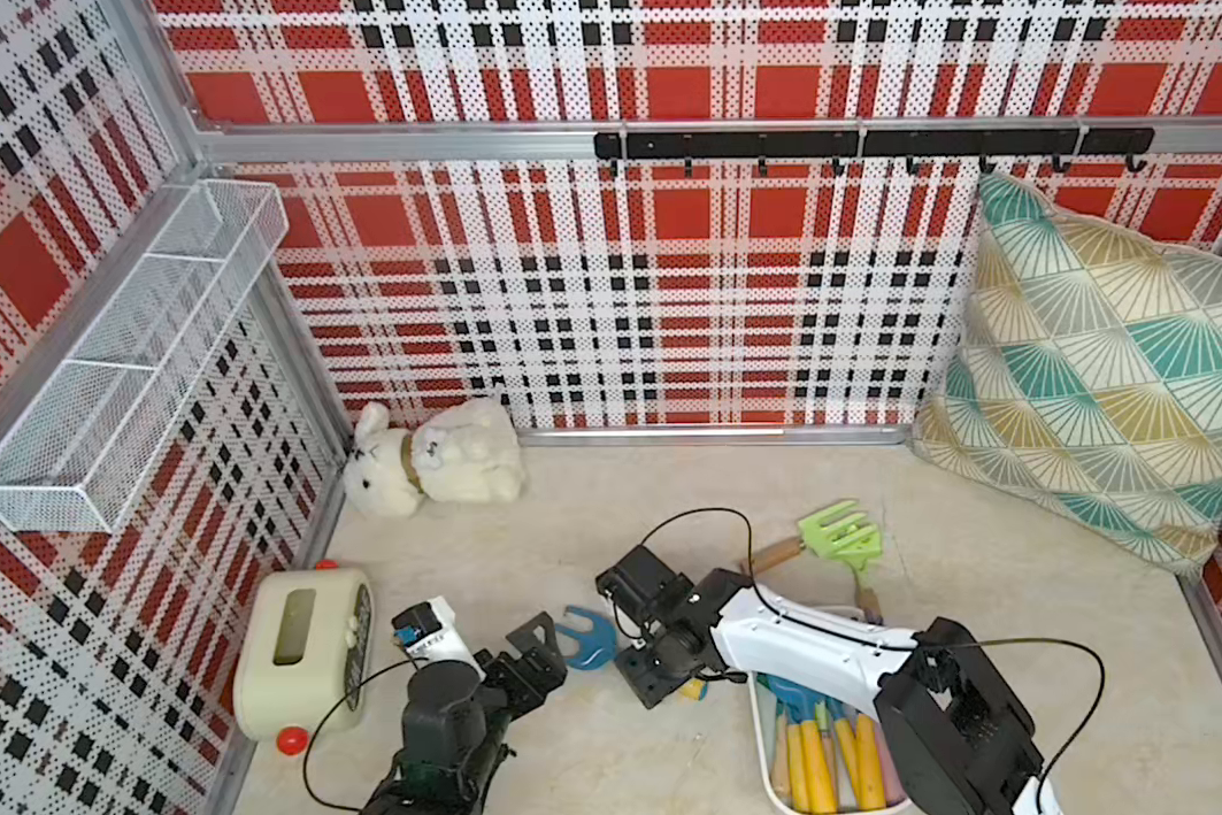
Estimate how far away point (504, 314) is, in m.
1.139
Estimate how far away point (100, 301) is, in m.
0.757
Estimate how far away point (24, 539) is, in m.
0.705
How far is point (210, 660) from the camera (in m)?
0.962
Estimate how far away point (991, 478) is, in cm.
112.8
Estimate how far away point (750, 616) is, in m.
0.702
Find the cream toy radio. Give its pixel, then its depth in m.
(302, 666), 0.892 m
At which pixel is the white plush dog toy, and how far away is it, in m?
(471, 451), 1.067 m
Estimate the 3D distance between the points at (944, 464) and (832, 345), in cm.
23.0
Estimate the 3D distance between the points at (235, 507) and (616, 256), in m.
0.559
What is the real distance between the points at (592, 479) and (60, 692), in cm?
65.3
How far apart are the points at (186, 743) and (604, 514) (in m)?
0.553
